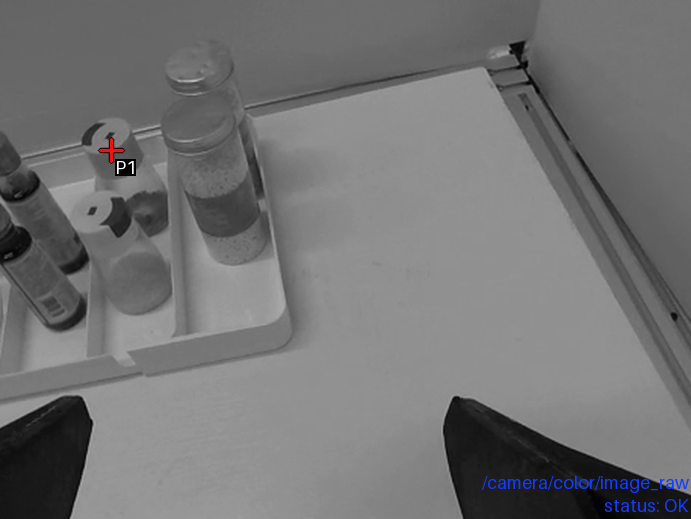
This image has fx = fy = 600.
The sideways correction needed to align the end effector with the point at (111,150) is 13 centimetres to the left.
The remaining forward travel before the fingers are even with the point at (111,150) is 37 centimetres.
